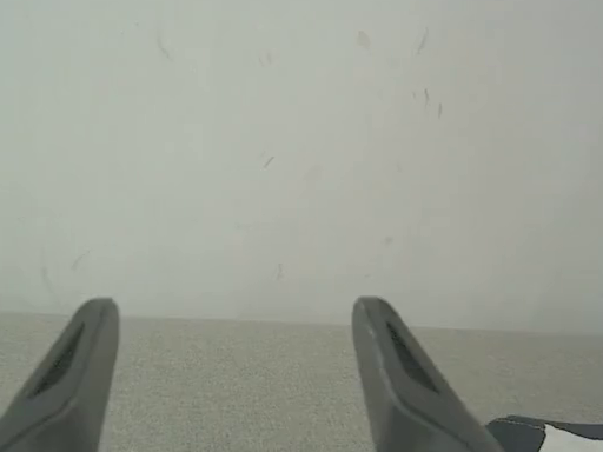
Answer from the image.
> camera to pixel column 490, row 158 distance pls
I'd say 0.641 metres.
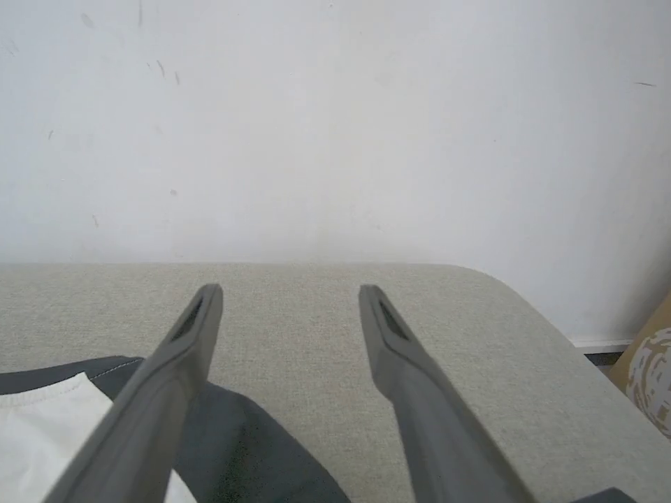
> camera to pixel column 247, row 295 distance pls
I'd say 0.345 metres.
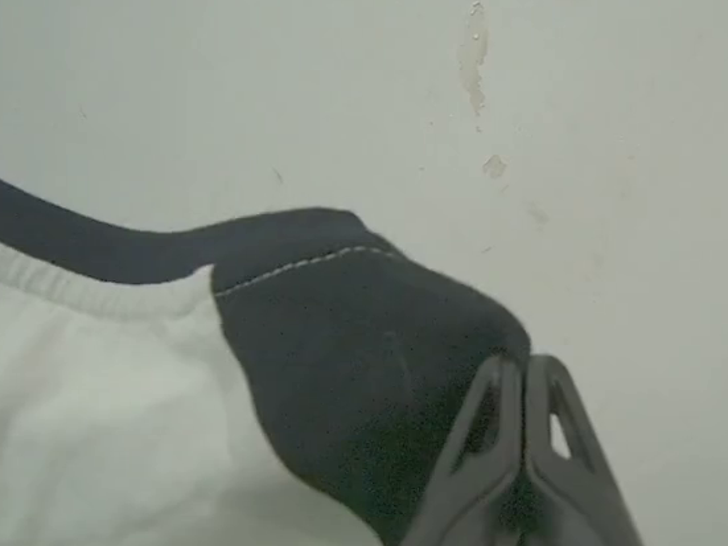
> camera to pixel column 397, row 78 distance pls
I'd say 0.451 metres.
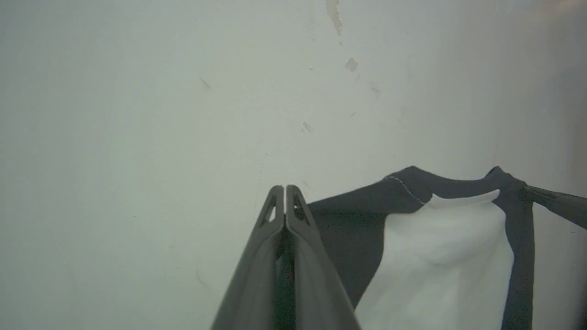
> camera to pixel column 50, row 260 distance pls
I'd say 0.189 metres.
